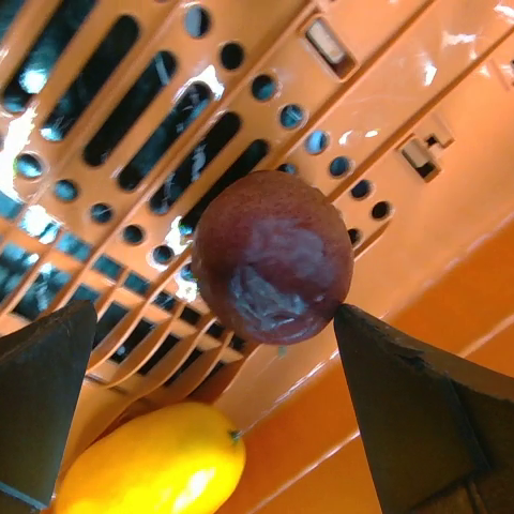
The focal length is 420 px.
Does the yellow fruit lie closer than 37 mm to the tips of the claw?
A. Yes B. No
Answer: B. No
